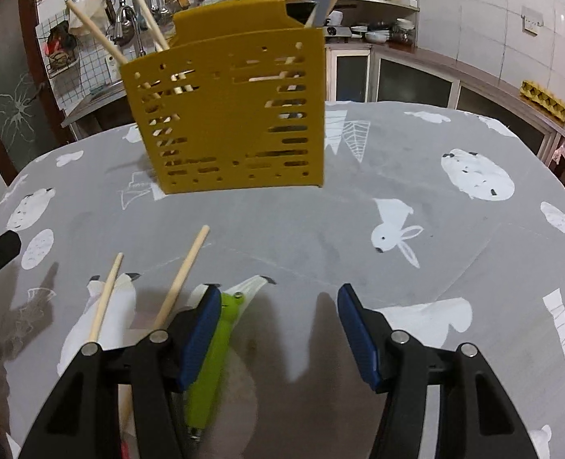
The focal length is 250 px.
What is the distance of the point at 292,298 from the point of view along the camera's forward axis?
0.14 meters

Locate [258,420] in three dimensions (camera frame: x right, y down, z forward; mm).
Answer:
(-11, 94, 96)

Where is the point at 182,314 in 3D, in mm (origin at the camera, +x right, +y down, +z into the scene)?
(-41, 35, 92)

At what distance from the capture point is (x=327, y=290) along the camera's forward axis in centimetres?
14.4

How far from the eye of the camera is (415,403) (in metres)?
0.05

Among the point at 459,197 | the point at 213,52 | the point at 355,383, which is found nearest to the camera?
the point at 355,383

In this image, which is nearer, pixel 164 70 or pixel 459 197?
pixel 164 70

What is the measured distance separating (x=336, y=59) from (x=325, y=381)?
1.33m

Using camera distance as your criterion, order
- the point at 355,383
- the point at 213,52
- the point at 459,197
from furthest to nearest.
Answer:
the point at 459,197 → the point at 213,52 → the point at 355,383

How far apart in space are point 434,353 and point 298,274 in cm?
9.6

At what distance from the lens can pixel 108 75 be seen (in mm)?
933

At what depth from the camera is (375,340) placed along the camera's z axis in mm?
77

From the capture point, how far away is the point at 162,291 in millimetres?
149

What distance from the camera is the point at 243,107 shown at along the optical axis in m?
0.16

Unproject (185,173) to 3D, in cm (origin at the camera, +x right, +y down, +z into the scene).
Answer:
(-8.6, -4.9, 20.5)

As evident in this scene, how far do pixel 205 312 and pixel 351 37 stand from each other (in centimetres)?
158.9

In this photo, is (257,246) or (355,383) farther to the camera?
(257,246)

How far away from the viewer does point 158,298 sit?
145mm

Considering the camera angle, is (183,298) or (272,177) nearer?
(183,298)

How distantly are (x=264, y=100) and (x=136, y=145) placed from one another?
23.0 cm

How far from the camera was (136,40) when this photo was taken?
2.817ft

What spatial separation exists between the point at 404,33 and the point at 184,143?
1823 mm

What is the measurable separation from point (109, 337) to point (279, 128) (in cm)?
19.2
